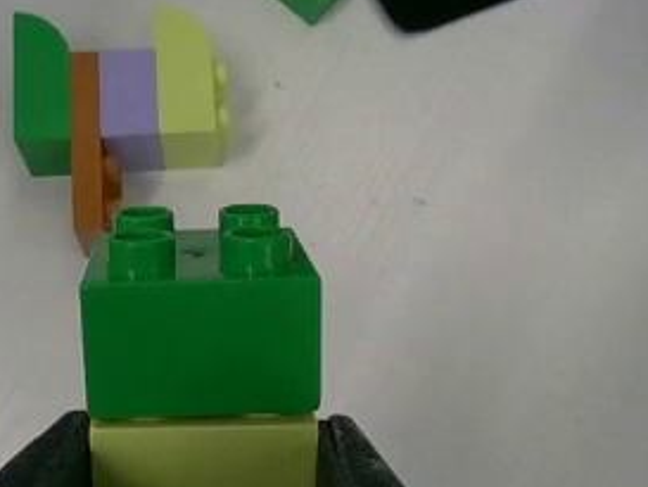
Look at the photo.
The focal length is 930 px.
**Question:** Where the yellow brick at (x=229, y=483) currently is, that's where the green brick at (x=202, y=319) should go; what's the move in the camera's left/right, up/down and forward/back directions? I need it in inches. Count right and up and forward as positive. Answer in JSON.
**Answer:** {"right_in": 0, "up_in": -1, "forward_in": 0}

**Question:** Is the green brick at (x=202, y=319) narrow enough to fit in a gripper that opens to 3 inches? Answer in JSON.
**Answer:** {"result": true}

